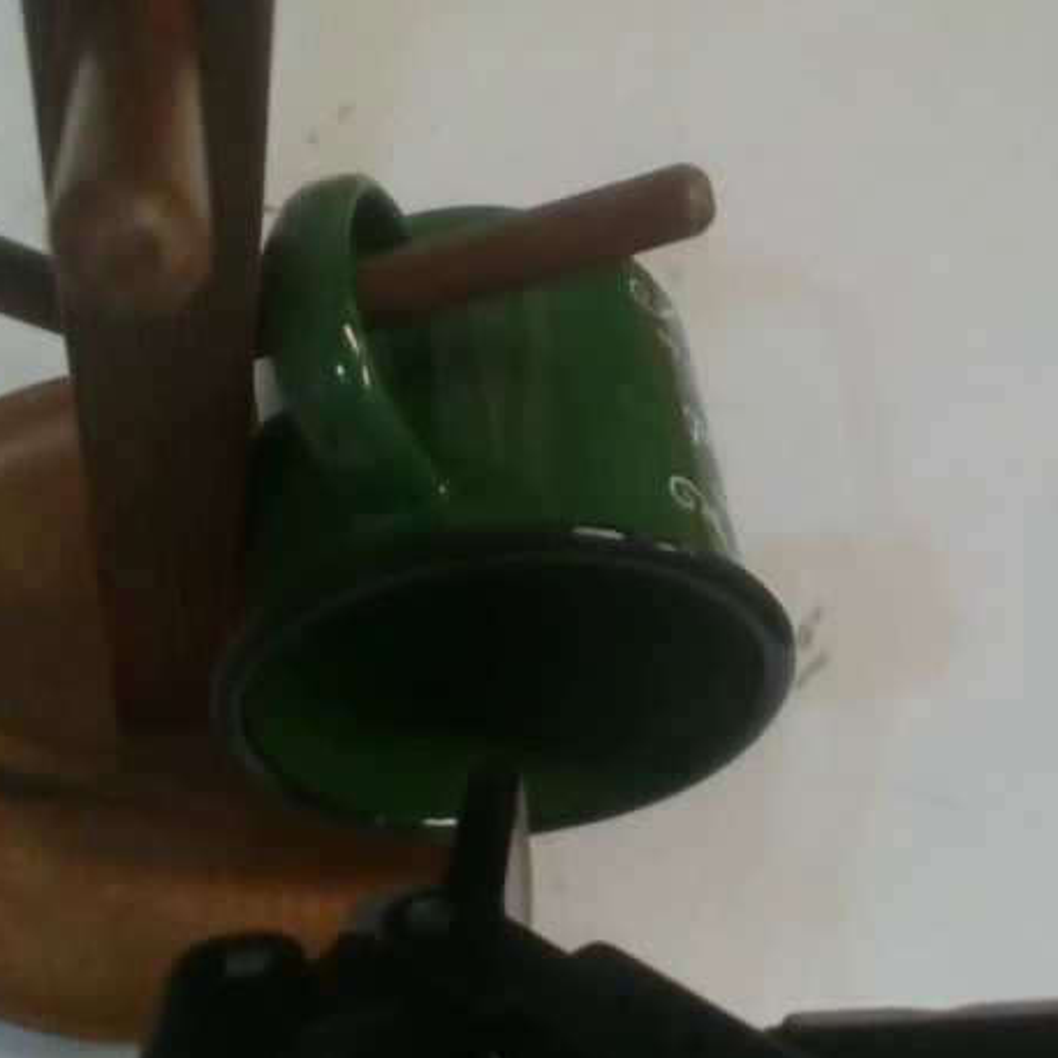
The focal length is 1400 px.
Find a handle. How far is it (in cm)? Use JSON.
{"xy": [334, 221], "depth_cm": 19.1}
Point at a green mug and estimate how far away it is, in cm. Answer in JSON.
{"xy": [503, 637], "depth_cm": 26.3}
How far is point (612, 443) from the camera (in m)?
0.206
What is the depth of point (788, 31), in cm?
45.8
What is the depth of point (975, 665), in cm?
36.2
